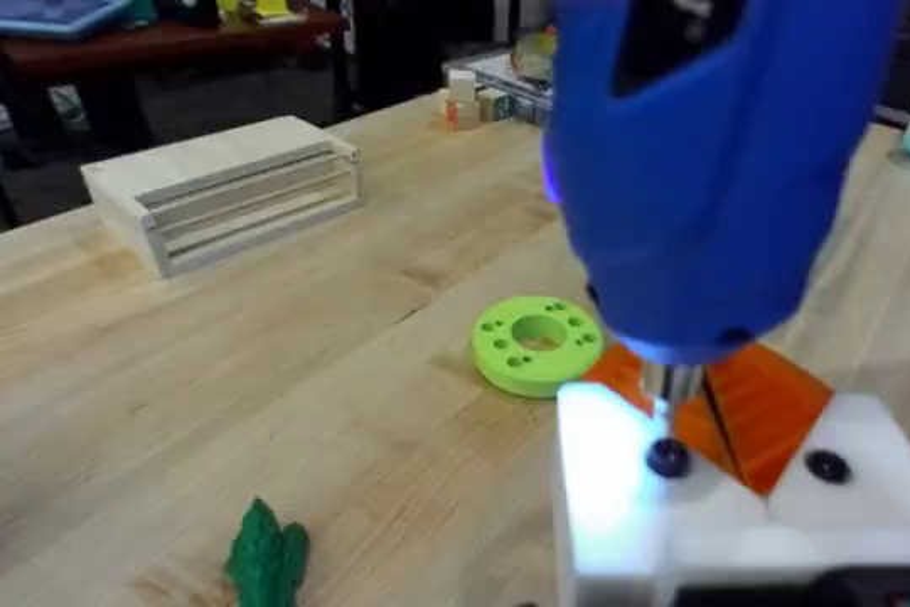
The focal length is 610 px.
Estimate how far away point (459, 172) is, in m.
0.637
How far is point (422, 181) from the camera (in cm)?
61.7
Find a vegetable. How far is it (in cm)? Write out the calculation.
Location: (267, 552)
Endpoints: (231, 547), (306, 568)
Span in pixels = √((306 − 231)² + (568 − 547)²) = 78 px
Physical span ≈ 3.4 cm
Distance from the camera = focal length × physical span ÷ span in pixels = 610 × 3.4 ÷ 78 = 26.6 cm
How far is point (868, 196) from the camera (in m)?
0.665
